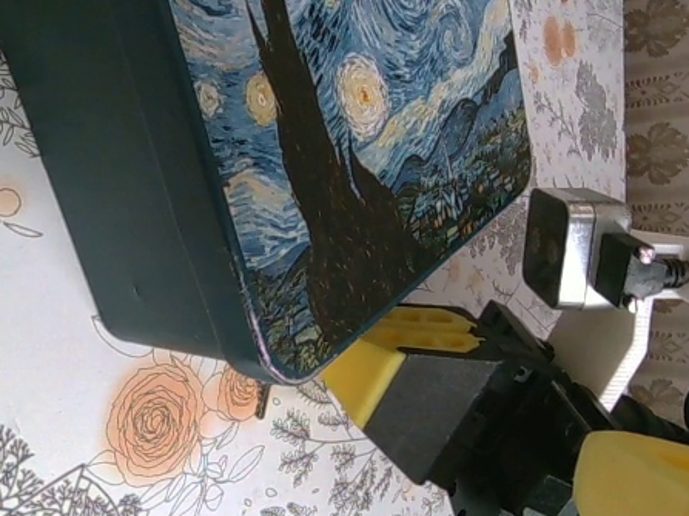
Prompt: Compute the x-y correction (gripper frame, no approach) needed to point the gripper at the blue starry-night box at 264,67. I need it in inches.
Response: Go 0.1 in to the left and 1.9 in up.

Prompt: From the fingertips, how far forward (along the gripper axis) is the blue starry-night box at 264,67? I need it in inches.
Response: Roughly 2.8 in ahead of the tips.

